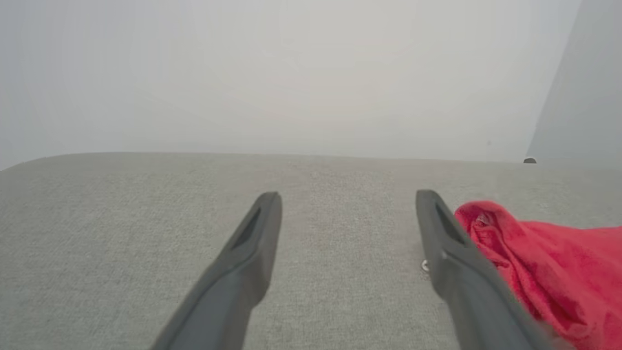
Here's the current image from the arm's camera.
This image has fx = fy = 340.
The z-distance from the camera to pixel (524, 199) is 37.6 cm.
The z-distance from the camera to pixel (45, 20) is 58.4 cm.
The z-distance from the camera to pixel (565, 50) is 59.7 cm.
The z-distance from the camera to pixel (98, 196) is 39.1 cm.
